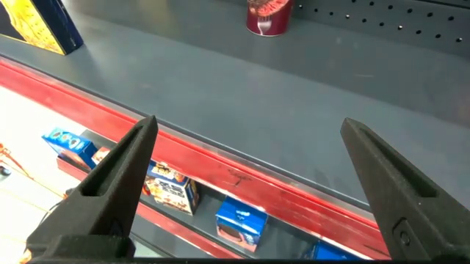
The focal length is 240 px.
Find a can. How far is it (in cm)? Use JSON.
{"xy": [268, 15], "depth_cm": 36.4}
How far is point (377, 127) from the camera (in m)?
0.288
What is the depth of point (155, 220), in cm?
63.5
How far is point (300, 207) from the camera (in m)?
0.255
